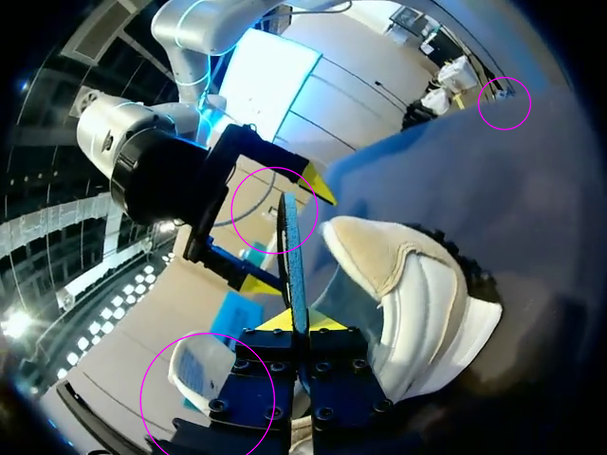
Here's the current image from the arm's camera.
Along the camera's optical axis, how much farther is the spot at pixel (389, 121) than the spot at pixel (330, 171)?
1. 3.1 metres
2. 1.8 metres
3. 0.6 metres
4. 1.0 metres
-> 4
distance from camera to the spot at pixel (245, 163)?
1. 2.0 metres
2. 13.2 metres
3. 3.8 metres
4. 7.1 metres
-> 1
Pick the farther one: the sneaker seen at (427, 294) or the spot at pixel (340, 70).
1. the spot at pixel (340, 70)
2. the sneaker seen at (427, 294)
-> 1
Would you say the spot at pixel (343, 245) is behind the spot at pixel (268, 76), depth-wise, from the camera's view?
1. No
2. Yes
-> 1
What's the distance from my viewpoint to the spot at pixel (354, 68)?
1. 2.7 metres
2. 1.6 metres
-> 2
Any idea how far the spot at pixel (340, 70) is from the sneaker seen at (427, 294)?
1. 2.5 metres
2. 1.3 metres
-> 1
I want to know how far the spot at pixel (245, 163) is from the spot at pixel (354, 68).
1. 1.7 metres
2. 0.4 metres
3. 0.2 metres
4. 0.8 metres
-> 1
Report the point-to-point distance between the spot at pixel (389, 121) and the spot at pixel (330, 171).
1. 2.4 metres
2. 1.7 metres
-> 2
